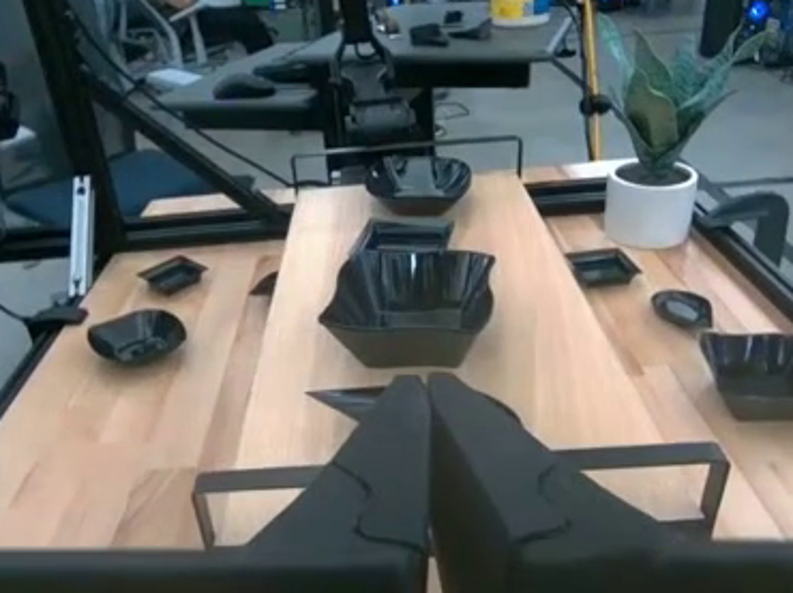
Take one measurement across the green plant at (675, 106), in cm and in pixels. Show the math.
Actual size ≈ 14.5 cm
Edges: (668, 182), (682, 46)
Size in the image = √((682 - 668)² + (182 - 46)²) = 137 px
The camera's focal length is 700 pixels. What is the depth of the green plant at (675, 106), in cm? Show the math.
Depth = focal length · actual size / size in the image = 700 · 14.5 / 137 = 74.1 cm
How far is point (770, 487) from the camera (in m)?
0.470
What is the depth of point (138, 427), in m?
0.588
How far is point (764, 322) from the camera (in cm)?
63.6
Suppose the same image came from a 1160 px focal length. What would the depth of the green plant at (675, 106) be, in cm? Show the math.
Depth = focal length · actual size / size in the image = 1160 · 14.5 / 137 = 122.8 cm
